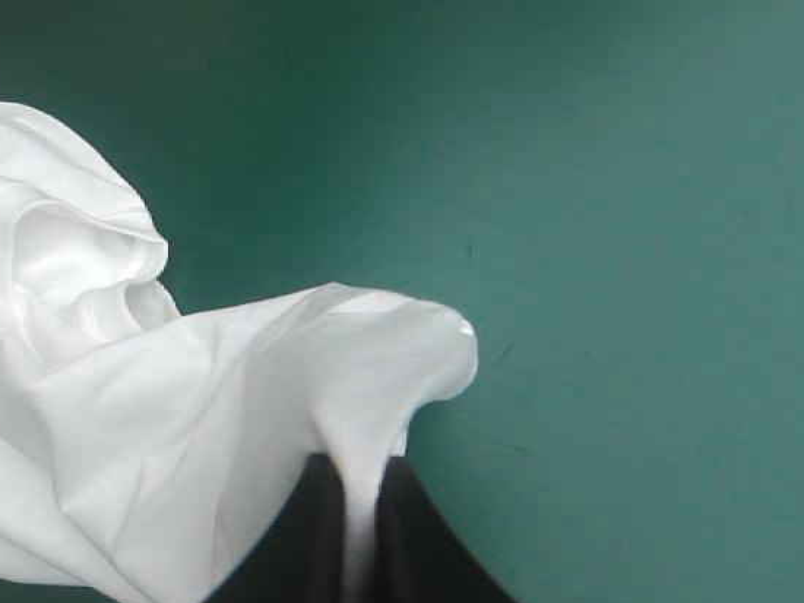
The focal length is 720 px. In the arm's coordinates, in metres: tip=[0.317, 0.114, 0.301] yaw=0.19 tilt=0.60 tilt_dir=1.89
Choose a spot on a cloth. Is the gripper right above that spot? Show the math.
Cloth: at (82, 435)
Going straight down, the gripper lands at: (388, 496)
Offset right in the image ~ -0.111 m
Offset up in the image ~ 0.020 m
Image right, in the arm's axes = (cos(yaw), sin(yaw)) = (cos(0.19), sin(0.19)) = (0.982, 0.189)
Image up, in the arm's axes = (-sin(yaw), cos(yaw)) = (-0.189, 0.982)
Move = offset right * image right + offset up * image up = -0.111 * (0.982, 0.189) + 0.020 * (-0.189, 0.982) = (-0.113, -0.001) m
Target = tip + move = (0.317, 0.114) + (-0.113, -0.001) = (0.204, 0.113) m
Length of the move = sqrt((-0.113)**2 + (-0.001)**2) = 0.113 m
Lined up (within 0.02 m)? 0.113 >= 0.02, so no
